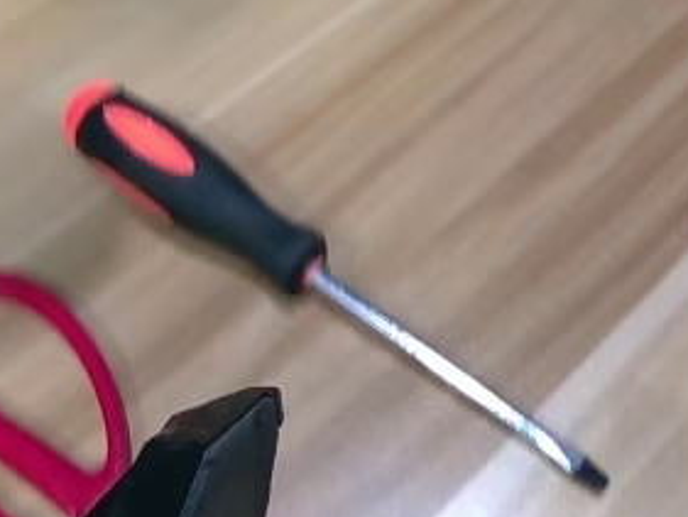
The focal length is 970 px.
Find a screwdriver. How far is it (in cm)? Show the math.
Location: (170, 170)
Opposite edges: (71, 100), (590, 489)
Size in pixels = sqrt((590 - 71)^2 + (489 - 100)^2) = 649 px
True size ≈ 17.8 cm
Depth = focal length * true size / size in pixels = 970 * 17.8 / 649 = 26.6 cm
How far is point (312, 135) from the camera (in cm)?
29.0
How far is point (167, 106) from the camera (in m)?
0.293
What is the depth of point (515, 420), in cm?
24.7
